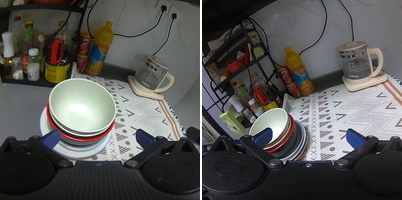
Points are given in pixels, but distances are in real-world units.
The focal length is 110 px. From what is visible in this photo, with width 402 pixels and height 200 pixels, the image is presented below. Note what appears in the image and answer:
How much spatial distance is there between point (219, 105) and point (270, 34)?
78.5 cm

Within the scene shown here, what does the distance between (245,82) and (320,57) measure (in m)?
0.49

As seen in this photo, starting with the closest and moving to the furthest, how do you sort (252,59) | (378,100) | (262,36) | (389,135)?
(389,135) → (378,100) → (252,59) → (262,36)

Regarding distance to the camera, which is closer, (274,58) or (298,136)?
(298,136)

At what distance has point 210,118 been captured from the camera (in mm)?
934

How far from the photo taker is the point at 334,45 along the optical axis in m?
0.54

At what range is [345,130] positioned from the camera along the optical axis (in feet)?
1.13

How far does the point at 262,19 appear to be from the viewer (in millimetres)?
470

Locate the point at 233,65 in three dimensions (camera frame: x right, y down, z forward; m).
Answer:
(-0.323, -0.162, 0.450)

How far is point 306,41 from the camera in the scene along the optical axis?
0.54 m

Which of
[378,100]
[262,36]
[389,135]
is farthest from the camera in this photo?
[262,36]

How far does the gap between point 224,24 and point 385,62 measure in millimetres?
906

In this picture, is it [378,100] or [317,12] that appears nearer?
[378,100]

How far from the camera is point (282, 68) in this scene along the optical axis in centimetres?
57.5

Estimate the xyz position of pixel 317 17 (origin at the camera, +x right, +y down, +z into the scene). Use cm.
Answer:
(6.7, -41.2, 45.7)

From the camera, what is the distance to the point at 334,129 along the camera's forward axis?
36.8 centimetres

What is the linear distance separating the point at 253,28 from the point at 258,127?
49.1 cm

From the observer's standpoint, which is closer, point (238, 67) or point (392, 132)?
point (392, 132)

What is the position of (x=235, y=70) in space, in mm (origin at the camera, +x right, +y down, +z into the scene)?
(-321, -143, 469)

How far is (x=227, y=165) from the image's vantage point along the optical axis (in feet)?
0.15

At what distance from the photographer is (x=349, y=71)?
44.9cm

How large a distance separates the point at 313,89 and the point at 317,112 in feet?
0.58

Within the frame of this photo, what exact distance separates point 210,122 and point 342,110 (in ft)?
4.24
